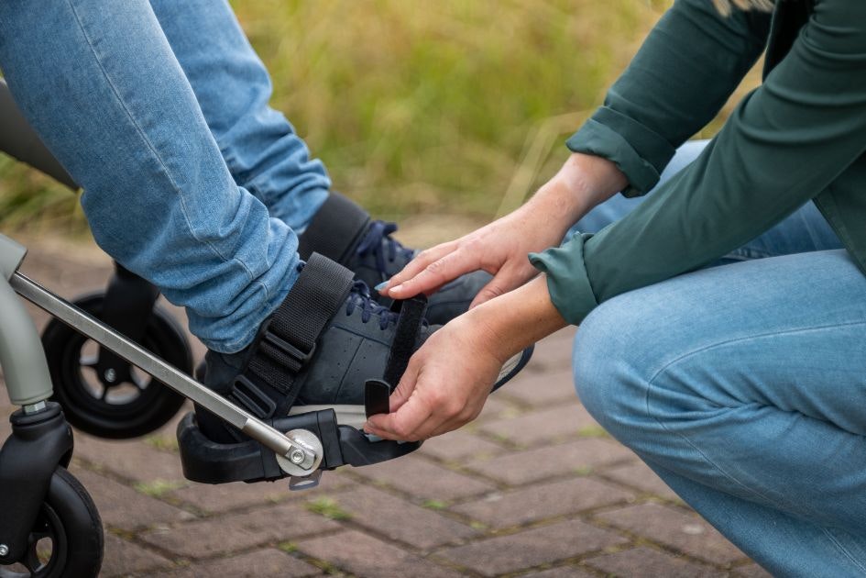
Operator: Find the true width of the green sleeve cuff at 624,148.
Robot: Approximately 8 cm
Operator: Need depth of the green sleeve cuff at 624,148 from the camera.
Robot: Approximately 153 cm
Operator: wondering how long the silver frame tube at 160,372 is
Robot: Approximately 30 cm
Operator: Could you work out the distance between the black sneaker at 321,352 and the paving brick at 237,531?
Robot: Approximately 33 cm
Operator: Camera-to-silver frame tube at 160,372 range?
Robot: Approximately 146 cm
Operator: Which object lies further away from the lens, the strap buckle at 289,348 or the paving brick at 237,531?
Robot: The paving brick
